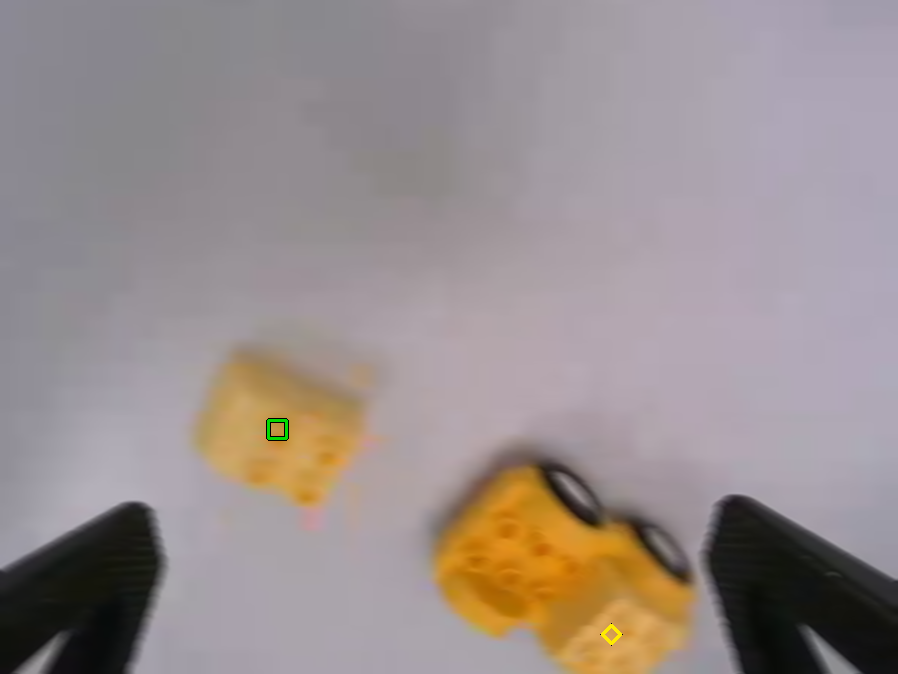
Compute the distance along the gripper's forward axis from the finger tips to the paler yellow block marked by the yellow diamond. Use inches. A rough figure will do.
2 inches
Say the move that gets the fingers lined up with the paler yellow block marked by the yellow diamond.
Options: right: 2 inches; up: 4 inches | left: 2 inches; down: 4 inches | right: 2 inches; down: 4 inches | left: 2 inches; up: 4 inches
right: 2 inches; down: 4 inches
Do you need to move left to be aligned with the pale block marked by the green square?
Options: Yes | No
Yes
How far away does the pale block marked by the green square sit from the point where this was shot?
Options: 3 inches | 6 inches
6 inches
